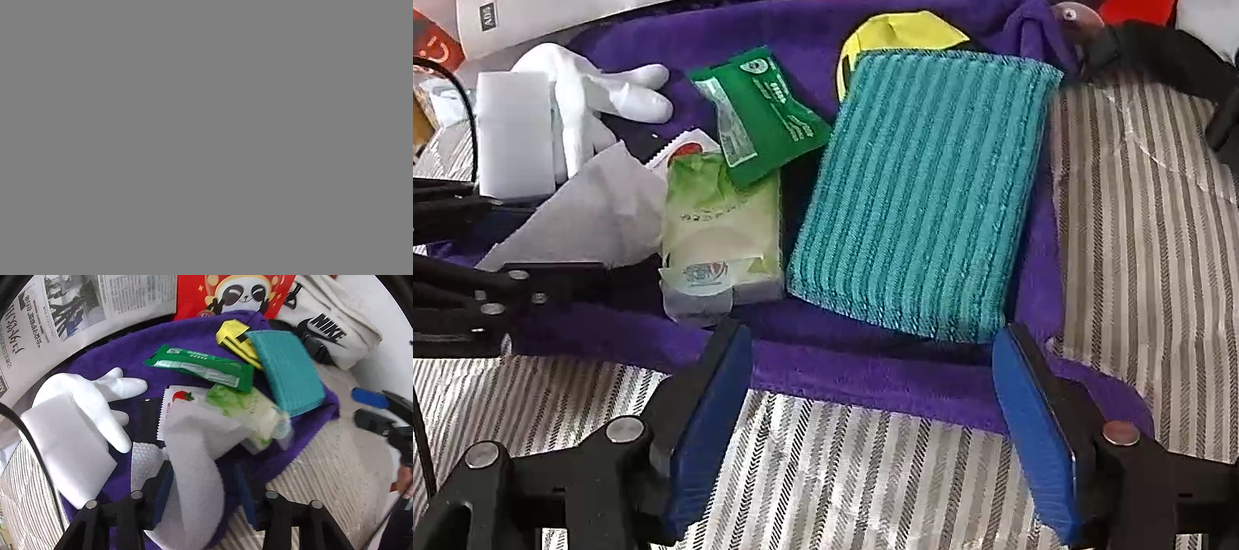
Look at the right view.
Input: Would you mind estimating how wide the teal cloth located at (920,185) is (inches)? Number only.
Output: 3.3
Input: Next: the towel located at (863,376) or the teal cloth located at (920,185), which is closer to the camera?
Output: towel
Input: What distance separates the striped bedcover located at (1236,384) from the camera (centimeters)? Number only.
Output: 16.0
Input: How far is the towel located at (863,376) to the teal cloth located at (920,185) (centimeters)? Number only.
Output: 7.2
